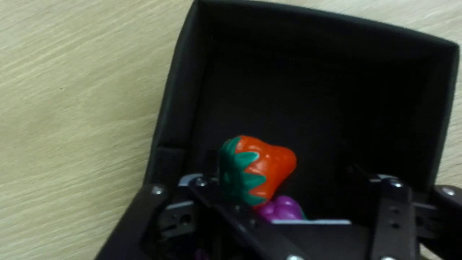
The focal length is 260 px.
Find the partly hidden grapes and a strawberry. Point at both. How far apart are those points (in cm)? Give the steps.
Partly hidden grapes: at (283, 209), depth: about 14.2 cm
Strawberry: at (265, 166), depth: about 14.1 cm
Gap in the image plane: about 2.5 cm
Depth gap = 14.2 - 14.1 = 0.1 cm
Total distance = sqrt(gap in the image plane^2 + depth gap^2) = sqrt(2.5^2 + 0.1^2) = 2.5 cm
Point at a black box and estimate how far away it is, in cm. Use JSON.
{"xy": [173, 90], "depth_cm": 13.4}
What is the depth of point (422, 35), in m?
0.122
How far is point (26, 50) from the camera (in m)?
0.206
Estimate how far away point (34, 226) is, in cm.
20.2
